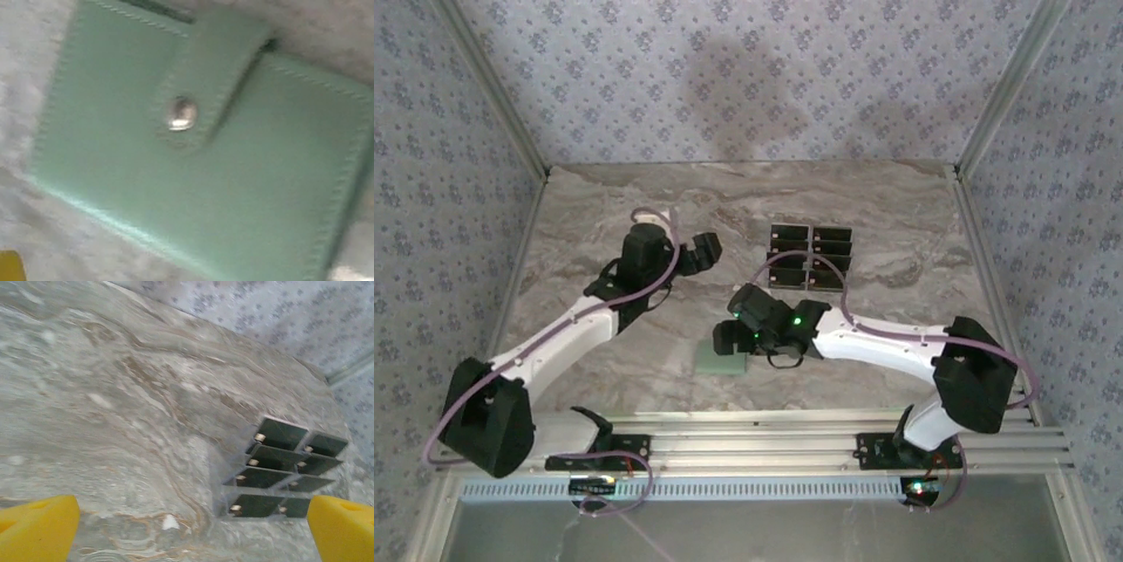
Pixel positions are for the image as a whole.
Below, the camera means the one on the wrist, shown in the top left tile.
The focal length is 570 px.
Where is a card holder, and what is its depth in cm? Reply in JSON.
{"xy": [212, 169], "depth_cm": 17.2}
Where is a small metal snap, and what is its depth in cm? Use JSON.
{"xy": [180, 114], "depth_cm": 17.1}
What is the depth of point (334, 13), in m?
0.178
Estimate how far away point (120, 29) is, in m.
0.184
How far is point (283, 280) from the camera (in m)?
0.167
